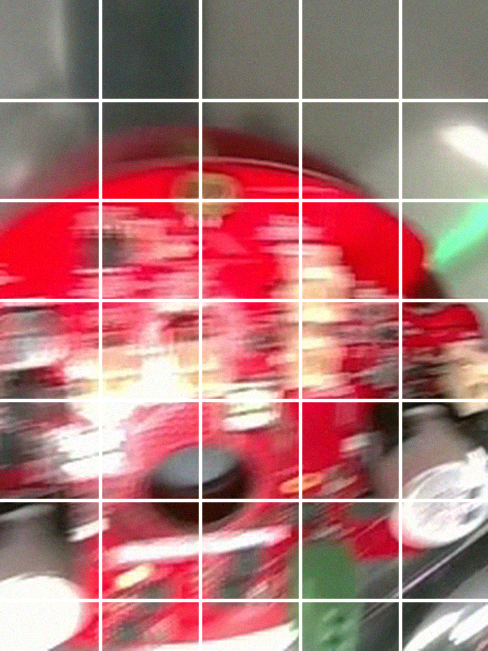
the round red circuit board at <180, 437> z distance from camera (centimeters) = 12.8
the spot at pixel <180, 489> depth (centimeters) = 13.9
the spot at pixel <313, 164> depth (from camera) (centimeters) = 12.7
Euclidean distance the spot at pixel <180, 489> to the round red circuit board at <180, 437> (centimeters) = 1.5
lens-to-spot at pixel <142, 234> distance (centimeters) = 11.1
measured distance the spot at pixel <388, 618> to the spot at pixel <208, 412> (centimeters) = 6.3
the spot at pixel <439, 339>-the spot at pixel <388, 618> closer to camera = spot at pixel <439, 339>
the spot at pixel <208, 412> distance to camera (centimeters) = 12.6
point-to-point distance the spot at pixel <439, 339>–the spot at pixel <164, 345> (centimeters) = 4.2
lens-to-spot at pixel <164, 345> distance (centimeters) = 11.8
